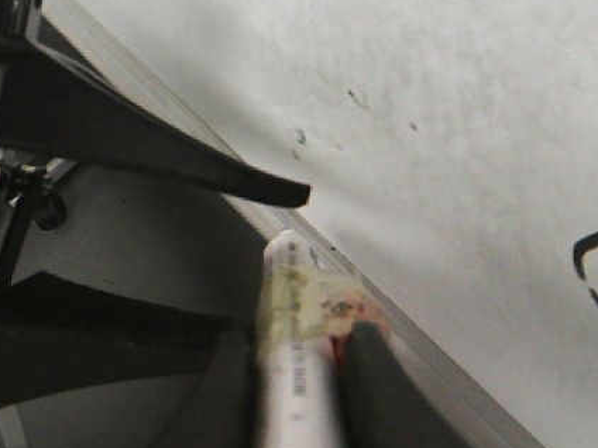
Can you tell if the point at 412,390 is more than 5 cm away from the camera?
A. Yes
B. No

A.

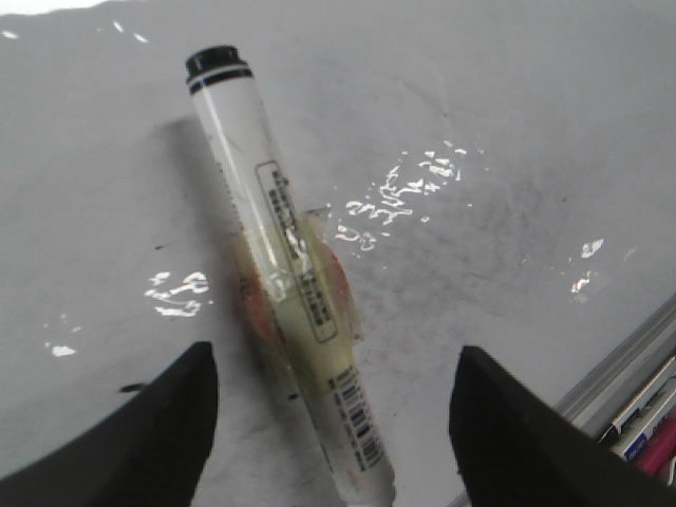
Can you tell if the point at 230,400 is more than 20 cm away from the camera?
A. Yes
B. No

B.

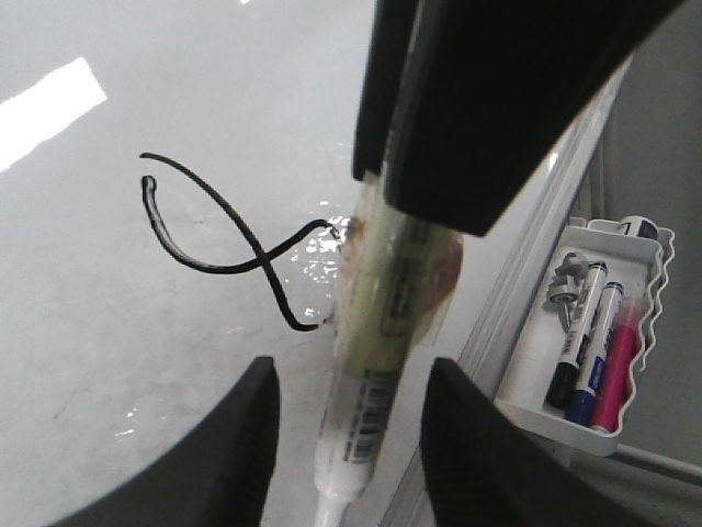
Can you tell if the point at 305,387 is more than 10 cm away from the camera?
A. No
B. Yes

B.

